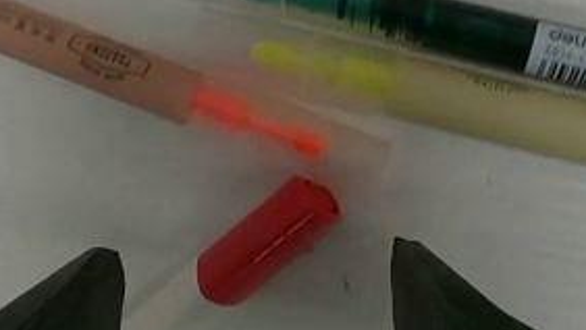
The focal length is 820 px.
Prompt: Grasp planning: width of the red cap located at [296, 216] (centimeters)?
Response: 1.2cm

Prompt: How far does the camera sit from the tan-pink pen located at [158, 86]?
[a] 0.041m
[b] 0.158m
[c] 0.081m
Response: [b]

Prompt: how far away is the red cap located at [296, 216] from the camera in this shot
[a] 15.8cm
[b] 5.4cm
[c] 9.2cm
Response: [a]

